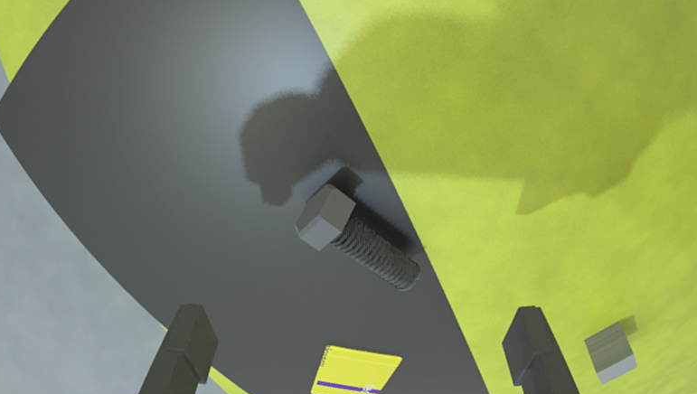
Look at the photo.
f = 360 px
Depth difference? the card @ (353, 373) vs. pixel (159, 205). 77 millimeters
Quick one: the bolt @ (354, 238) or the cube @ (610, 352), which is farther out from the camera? the cube
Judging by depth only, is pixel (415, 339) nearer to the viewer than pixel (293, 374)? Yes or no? yes
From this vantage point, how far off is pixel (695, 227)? 155 millimeters
